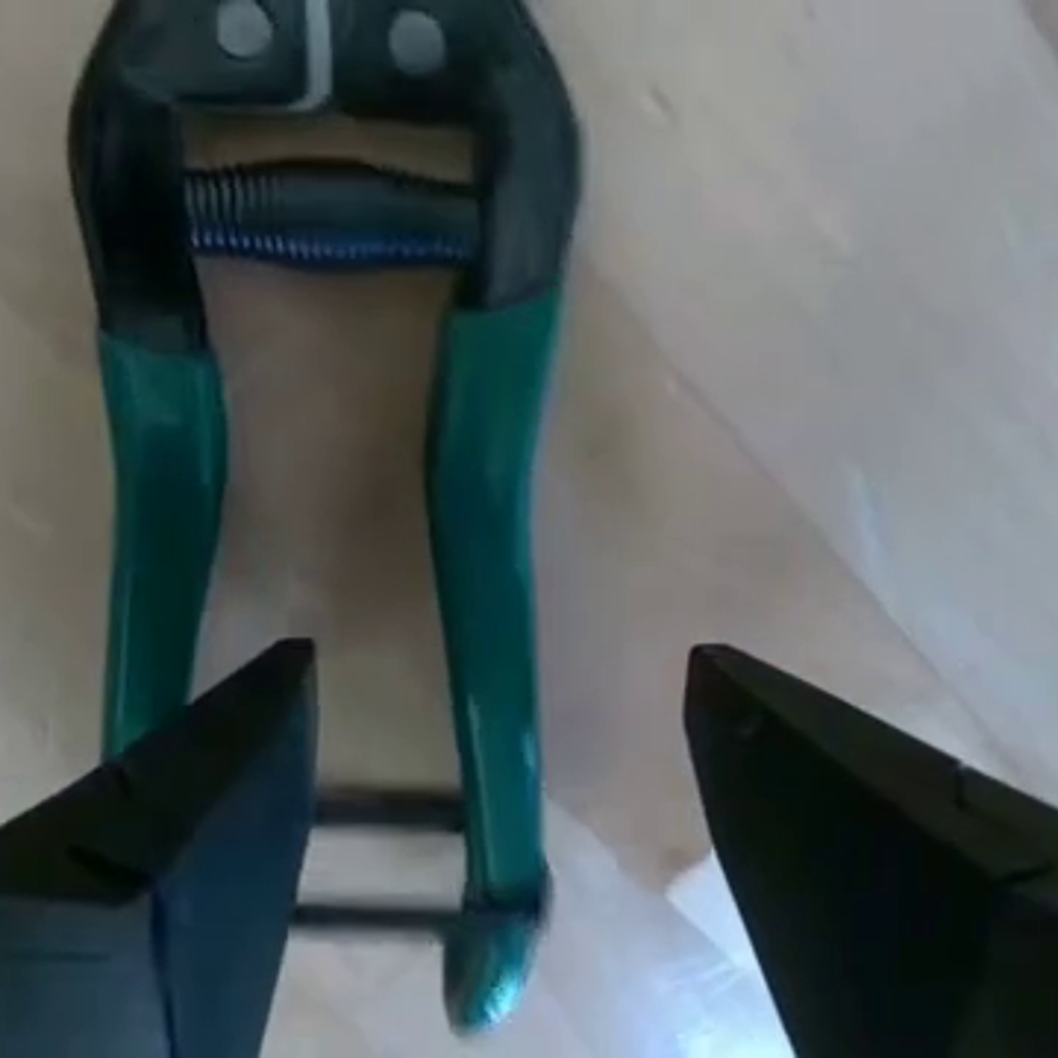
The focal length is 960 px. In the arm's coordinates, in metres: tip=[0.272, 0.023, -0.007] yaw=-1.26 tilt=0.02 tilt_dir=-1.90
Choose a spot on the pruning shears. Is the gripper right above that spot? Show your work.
Pruning shears: at (492, 471)
Going straight down, the gripper lands at: (517, 683)
Error right in the picture: about -0.004 m
Error up in the picture: about 0.027 m
Picture right, in the arm's axes = (cos(yaw), sin(yaw)) = (cos(-1.26), sin(-1.26)) = (0.306, -0.952)
Picture up, in the arm's axes = (-sin(yaw), cos(yaw)) = (0.952, 0.306)
Move = error right * picture right + error up * picture up = -0.004 * (0.306, -0.952) + 0.027 * (0.952, 0.306) = (0.024, 0.012) m
New position = tip + move = (0.272, 0.023) + (0.024, 0.012) = (0.296, 0.035) m
Length of the move = sqrt(0.024^2 + 0.012^2) = 0.027 m
Lined up (within 0.02 m)? 0.027 >= 0.02, so no
